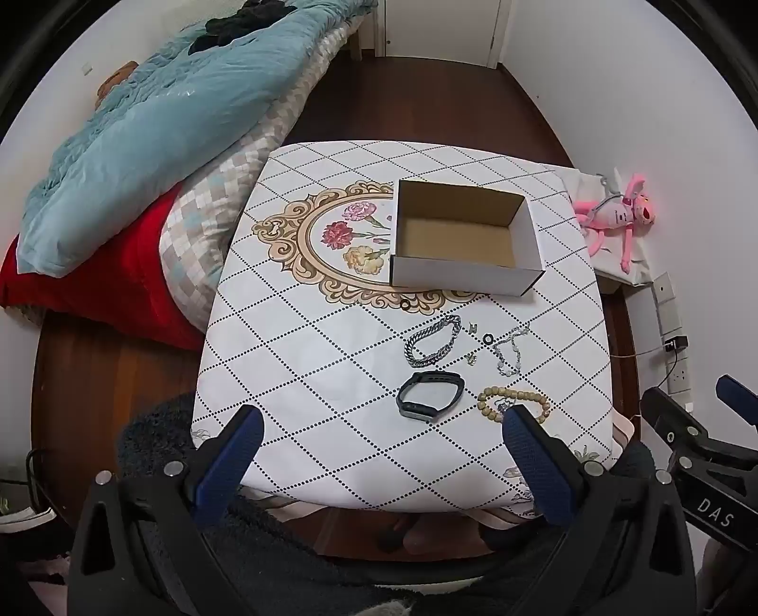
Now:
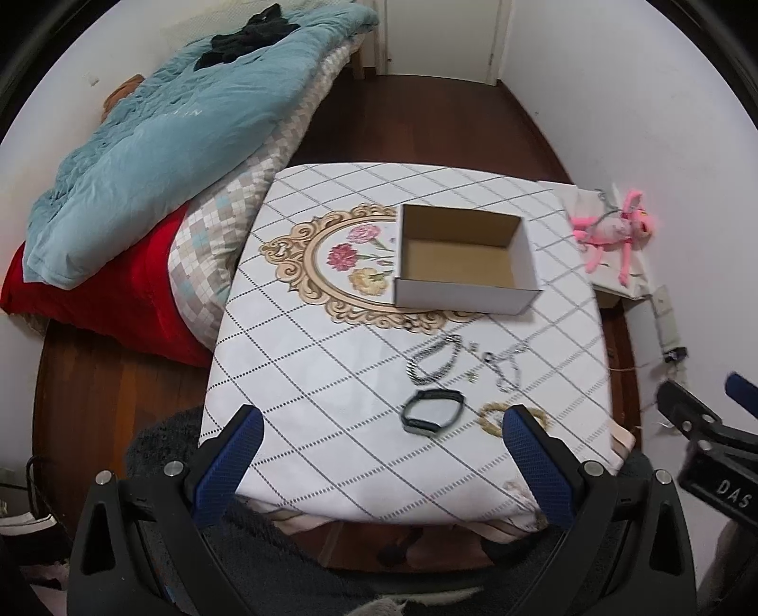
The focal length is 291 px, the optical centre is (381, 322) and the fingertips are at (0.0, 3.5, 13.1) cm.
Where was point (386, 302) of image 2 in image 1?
[382, 280]
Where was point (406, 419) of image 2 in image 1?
[403, 403]
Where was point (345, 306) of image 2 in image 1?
[340, 285]
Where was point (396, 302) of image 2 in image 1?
[392, 281]
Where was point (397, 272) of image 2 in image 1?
[394, 250]
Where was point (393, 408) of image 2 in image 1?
[390, 392]
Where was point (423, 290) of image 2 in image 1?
[421, 268]
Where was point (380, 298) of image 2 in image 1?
[376, 277]
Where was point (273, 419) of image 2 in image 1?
[265, 403]
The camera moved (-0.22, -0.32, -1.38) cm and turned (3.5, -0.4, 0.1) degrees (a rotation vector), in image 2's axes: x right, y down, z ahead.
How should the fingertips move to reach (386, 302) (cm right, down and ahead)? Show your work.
Match in image 1: (382, 280)
Lens distortion: small
Without the rotation = (382, 280) rotated by (-3.5, 0.4, -0.1) degrees = (384, 298)
Parallax in y = 298 - 302 = -4 px, too small to triangulate
Estimated depth ≈ 38.4 cm
Right of the camera = (x - centre x) × depth / focal length = (386 - 381) × 38.4 / 291 = 0.7 cm
Down from the camera = (y - centre y) × depth / focal length = (302 - 322) × 38.4 / 291 = -2.6 cm
Offset = (right, down, depth) - fingertips = (0.7, -2.6, 38.4) - (0.0, 3.5, 13.1) = (0.7, -6.1, 25.3) cm
Would closing now pinch that exact spot? no
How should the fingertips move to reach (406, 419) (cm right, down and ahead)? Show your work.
Match in image 1: (403, 403)
Lens distortion: small
Without the rotation = (403, 403) rotated by (-3.5, 0.4, -0.1) degrees = (406, 423)
Parallax in y = 423 - 419 = 4 px, too small to triangulate
Estimated depth ≈ 31.8 cm
Right of the camera ≈ 2.9 cm
Down from the camera ≈ 11.1 cm
Offset = (right, down, depth) - fingertips = (2.9, 11.1, 31.8) - (0.0, 3.5, 13.1) = (2.9, 7.6, 18.7) cm
Would closing now pinch that exact spot? no
